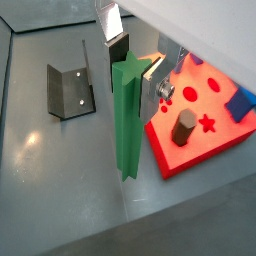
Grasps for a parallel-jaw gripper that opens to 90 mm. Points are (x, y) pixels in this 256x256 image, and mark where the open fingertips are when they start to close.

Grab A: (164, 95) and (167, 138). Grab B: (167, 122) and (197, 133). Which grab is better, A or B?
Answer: B

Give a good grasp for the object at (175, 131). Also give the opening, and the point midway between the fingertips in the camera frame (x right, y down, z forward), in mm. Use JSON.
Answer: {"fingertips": [[169, 120], [195, 140]], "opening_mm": 55, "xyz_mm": [110, 3, 299]}

